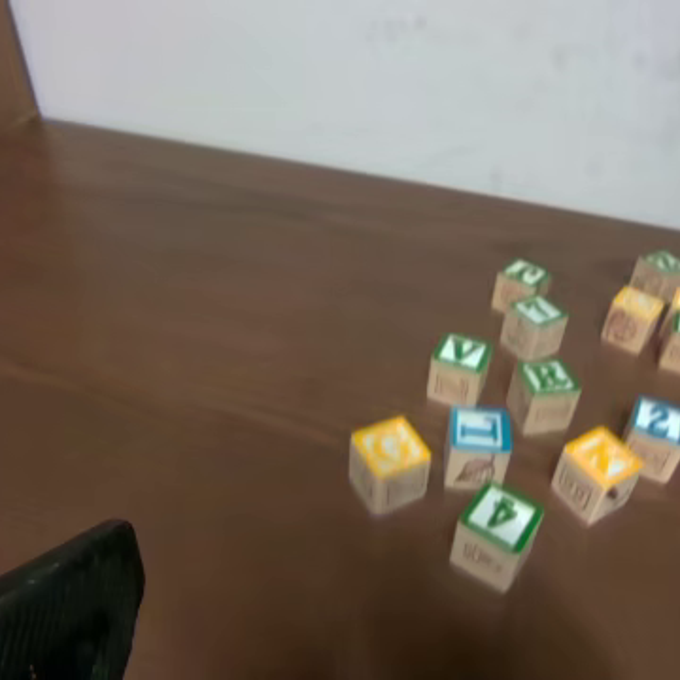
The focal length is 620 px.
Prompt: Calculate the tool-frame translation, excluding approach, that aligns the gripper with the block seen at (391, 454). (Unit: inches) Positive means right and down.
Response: [-0.7, 4.1]

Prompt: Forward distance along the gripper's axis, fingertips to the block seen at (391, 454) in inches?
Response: 6.6

